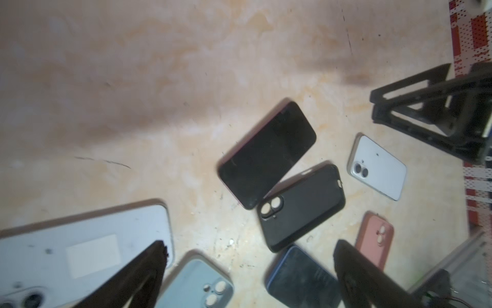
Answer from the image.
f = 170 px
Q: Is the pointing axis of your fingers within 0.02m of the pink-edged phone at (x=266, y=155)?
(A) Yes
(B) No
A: (B) No
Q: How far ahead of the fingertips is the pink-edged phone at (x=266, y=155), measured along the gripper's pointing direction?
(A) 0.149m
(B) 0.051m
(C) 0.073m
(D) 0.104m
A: (A) 0.149m
